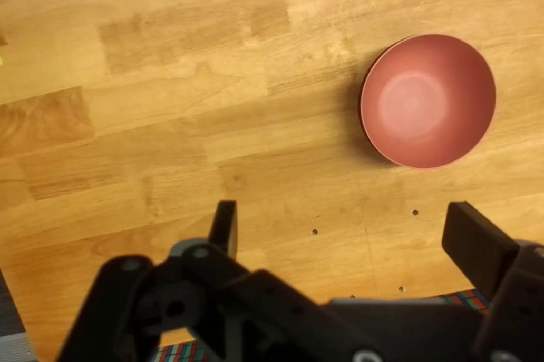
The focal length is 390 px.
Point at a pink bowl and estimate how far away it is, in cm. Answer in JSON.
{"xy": [429, 90], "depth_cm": 55.9}
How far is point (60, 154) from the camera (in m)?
0.596
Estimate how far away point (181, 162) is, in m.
0.595
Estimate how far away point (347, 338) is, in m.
0.073
